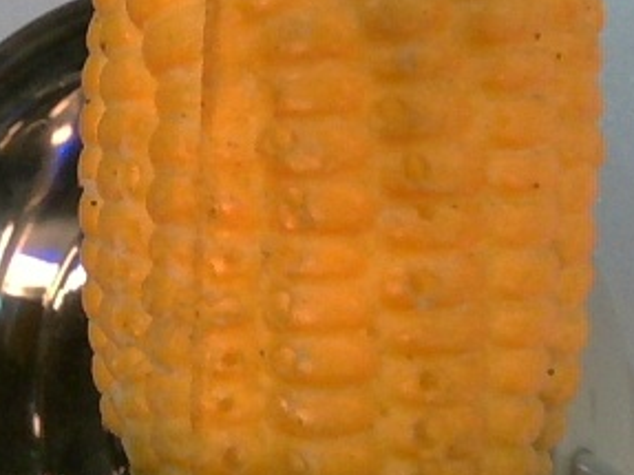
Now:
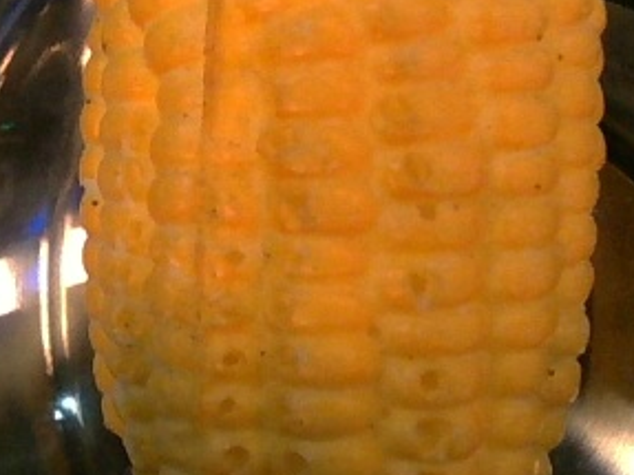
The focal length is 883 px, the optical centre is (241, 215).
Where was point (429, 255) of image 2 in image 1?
moved
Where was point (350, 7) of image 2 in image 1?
moved
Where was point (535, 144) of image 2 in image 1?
moved
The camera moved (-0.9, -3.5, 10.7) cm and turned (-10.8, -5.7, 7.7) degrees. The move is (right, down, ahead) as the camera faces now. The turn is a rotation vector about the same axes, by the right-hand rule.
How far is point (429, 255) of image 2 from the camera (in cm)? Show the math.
Same point in image 1: it moved, so can't triangulate
Depth ≈ 6.4 cm
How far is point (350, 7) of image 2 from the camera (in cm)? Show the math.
Same point in image 1: it moved, so can't triangulate
Depth ≈ 6.3 cm
